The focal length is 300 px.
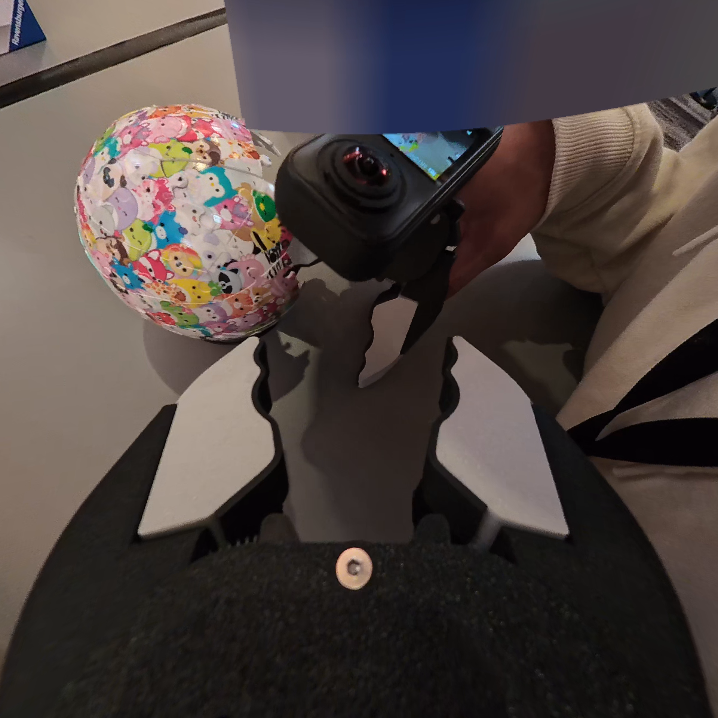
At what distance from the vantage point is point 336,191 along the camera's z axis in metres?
0.084

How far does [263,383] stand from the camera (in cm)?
9.8

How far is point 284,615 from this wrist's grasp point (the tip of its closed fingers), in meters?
0.110

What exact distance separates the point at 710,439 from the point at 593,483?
18.6 cm

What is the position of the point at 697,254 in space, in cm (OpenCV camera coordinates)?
(24.8, -7.7, 22.1)

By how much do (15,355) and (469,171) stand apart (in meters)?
0.296

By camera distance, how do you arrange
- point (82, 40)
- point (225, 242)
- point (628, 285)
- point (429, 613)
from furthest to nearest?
point (82, 40) → point (628, 285) → point (225, 242) → point (429, 613)

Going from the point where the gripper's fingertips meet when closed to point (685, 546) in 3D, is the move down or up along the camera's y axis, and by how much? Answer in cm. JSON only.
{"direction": "down", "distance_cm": 12.3}

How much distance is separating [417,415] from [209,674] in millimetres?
232

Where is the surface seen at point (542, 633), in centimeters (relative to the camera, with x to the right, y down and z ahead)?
(2.6, 3.9, 4.2)

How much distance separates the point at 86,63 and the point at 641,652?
0.524 metres

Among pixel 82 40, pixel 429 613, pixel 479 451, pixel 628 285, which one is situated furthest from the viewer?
pixel 82 40

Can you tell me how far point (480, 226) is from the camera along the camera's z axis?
0.197 metres

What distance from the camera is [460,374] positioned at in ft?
0.327

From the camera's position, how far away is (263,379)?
0.098 metres

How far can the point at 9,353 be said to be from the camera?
20.3 cm

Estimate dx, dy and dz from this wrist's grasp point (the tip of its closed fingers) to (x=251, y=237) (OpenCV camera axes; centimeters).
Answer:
(-5.1, -4.9, 0.2)

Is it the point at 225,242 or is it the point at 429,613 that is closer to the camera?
the point at 429,613

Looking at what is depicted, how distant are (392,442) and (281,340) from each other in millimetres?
125

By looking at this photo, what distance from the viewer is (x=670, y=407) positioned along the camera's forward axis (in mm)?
198

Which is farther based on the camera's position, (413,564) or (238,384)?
(238,384)

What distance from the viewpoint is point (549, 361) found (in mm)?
315

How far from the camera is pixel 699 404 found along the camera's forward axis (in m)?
0.182

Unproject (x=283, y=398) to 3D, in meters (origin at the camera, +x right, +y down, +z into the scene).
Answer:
(-0.060, 0.031, 0.237)

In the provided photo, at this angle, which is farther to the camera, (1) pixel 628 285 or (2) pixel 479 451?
(1) pixel 628 285

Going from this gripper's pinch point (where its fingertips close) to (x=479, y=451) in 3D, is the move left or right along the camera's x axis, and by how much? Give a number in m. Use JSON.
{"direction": "right", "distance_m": 0.031}

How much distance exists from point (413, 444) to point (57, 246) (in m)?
0.321
